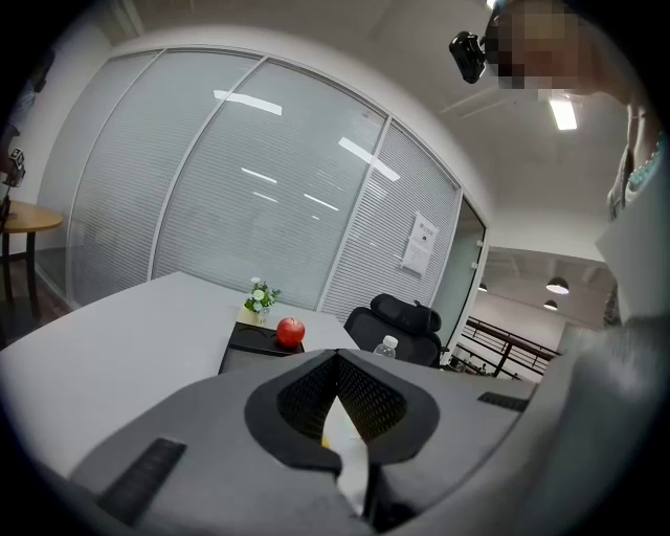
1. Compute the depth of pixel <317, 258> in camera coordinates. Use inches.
39.5 inches from the camera.
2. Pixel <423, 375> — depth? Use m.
That's 0.063 metres.
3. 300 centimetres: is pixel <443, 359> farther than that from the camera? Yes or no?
no
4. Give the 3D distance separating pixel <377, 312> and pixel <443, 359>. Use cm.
188.4 centimetres
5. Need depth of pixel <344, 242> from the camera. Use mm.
Pixel <344, 242> sits about 1031 millimetres away.
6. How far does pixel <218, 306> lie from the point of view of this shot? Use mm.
The depth is 587 millimetres.
